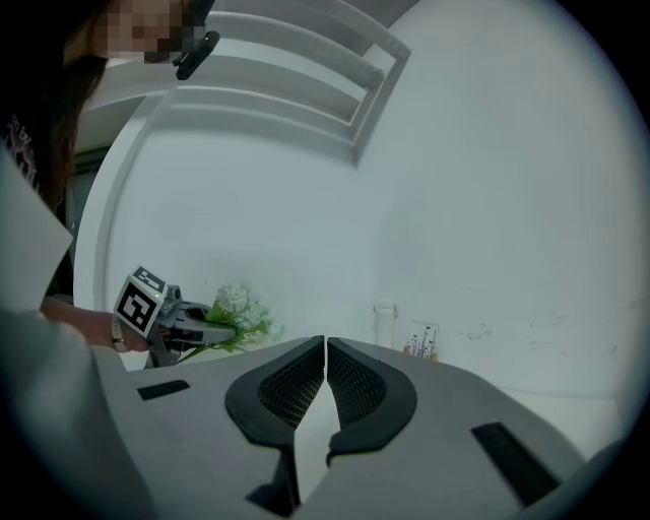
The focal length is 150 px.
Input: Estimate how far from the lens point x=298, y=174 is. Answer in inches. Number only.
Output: 20.9
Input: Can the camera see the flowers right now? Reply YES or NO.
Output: YES.
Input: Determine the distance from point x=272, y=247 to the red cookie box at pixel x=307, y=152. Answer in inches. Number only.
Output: Red cookie box not visible.
